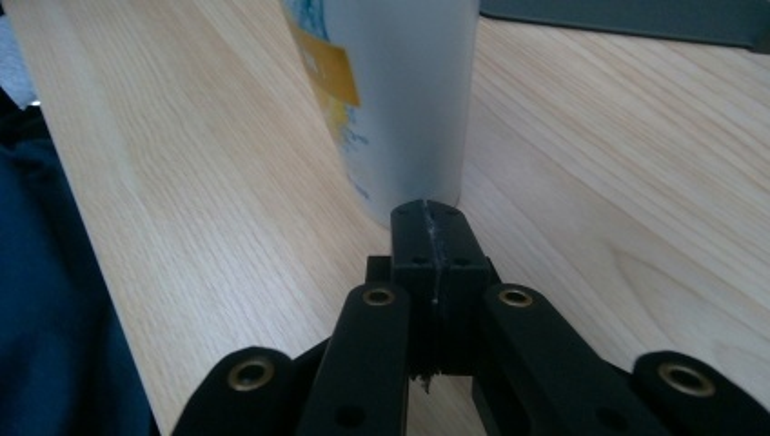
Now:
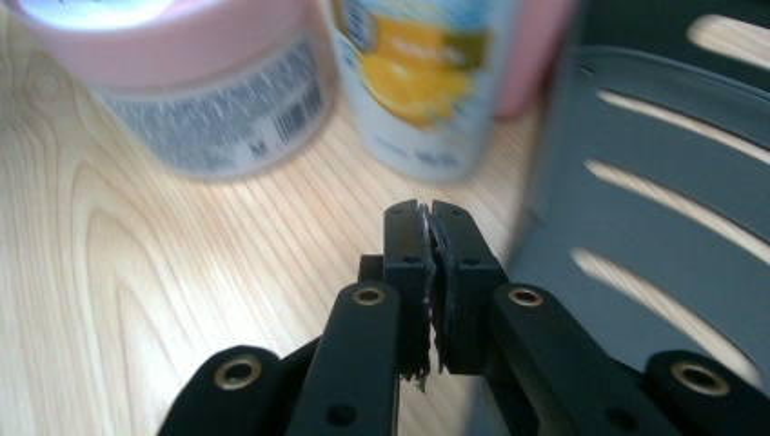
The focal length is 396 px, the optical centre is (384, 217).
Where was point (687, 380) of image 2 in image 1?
on the gripper
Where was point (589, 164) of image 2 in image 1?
out of view
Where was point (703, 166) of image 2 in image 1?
out of view
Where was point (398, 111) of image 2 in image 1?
out of view
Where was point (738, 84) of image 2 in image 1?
out of view
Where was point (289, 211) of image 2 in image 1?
out of view
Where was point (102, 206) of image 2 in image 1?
out of view
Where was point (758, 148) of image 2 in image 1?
out of view
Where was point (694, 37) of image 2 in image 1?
out of view
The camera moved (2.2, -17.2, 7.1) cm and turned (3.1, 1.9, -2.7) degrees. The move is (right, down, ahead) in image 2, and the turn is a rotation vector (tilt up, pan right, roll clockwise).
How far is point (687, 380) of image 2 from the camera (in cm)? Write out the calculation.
Same point in image 1: it moves with the camera, so can't triangulate
Estimated depth: about 5.3 cm
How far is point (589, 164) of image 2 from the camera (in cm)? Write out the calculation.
Same point in image 1: out of view, so can't triangulate
Estimated depth: about 15.5 cm
